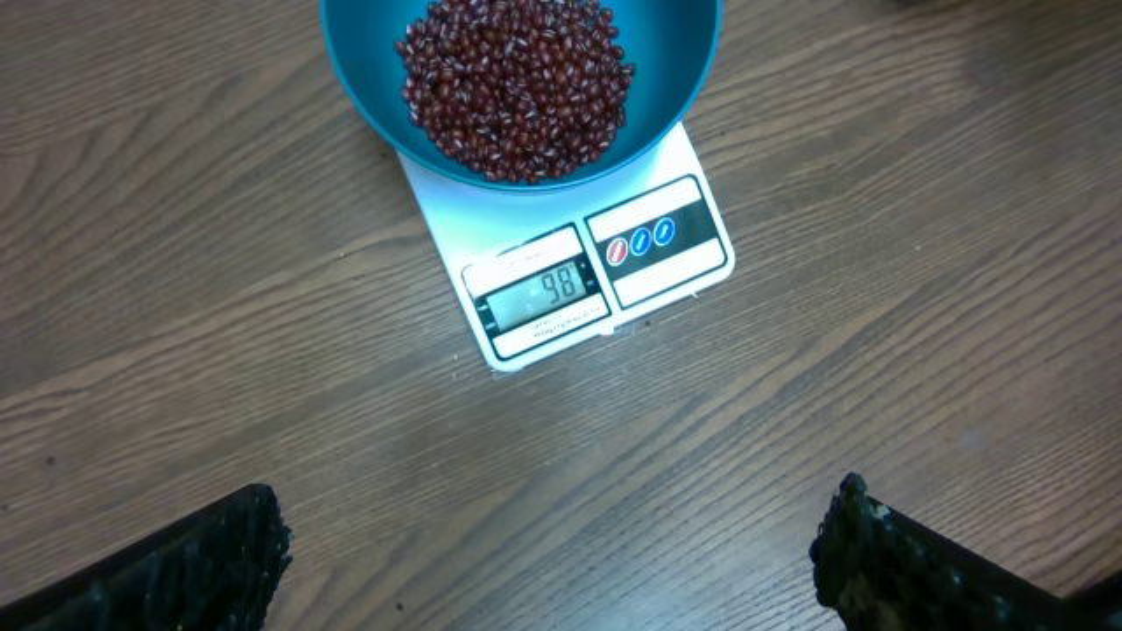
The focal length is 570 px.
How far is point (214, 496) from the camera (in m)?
0.316
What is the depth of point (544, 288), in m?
0.315
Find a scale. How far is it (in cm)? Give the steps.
Position in the image: (570, 260)
Edges: (448, 267), (701, 169)
Apparent span = √((701 - 448)² + (267 - 169)²) = 271 px
Actual span ≈ 15.1 cm
Distance = focal length × actual span / apparent span = 570 × 15.1 / 271 = 31.8 cm
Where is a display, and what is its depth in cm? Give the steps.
Position in the image: (539, 295)
Edges: (494, 314), (580, 276)
Apparent span = √((580 - 494)² + (314 - 276)²) = 94 px
Actual span ≈ 5.2 cm
Distance = focal length × actual span / apparent span = 570 × 5.2 / 94 = 31.5 cm
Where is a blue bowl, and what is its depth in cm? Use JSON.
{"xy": [668, 27], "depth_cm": 28.3}
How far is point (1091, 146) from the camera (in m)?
0.358
